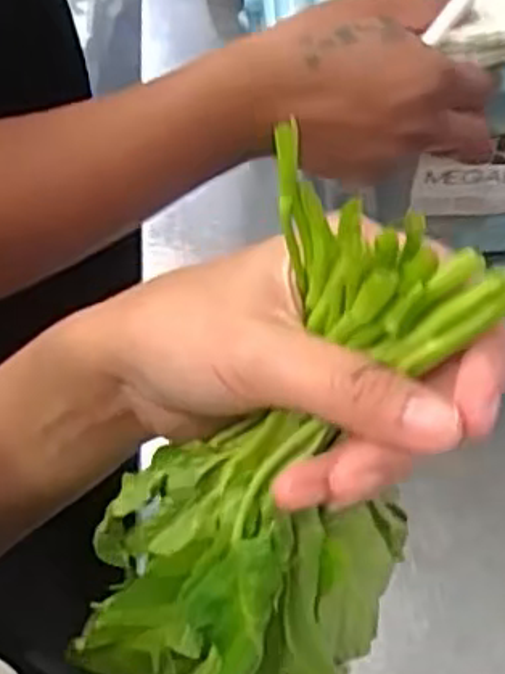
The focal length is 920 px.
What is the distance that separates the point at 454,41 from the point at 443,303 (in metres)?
0.261

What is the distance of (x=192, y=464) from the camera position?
0.268 meters

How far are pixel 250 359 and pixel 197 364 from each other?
0.016 m

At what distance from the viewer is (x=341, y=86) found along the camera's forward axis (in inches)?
16.49

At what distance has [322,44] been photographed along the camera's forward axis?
41.8 centimetres

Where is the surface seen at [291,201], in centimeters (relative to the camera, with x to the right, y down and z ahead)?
(1.0, -3.4, 22.6)

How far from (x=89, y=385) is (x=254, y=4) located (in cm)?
33.4

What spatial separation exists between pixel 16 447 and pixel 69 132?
17.0cm

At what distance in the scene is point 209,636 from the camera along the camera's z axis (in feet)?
0.850

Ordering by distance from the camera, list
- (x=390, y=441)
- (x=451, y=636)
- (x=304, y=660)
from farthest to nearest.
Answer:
1. (x=451, y=636)
2. (x=304, y=660)
3. (x=390, y=441)

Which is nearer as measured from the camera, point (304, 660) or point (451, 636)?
point (304, 660)

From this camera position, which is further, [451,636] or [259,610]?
[451,636]

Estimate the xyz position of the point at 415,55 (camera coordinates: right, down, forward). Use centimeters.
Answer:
(7.5, -12.9, 41.5)

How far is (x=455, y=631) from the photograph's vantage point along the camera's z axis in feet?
1.723

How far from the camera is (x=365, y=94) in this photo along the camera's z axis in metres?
0.417

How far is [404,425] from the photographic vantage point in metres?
0.220

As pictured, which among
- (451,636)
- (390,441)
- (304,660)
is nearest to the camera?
(390,441)

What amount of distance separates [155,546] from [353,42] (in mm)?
254

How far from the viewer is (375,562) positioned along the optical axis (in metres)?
0.282

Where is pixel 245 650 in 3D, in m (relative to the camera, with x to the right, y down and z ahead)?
(-0.002, 0.080, 0.245)

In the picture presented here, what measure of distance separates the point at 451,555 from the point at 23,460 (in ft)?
1.037

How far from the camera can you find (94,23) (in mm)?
1028

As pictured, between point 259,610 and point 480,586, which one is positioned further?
point 480,586
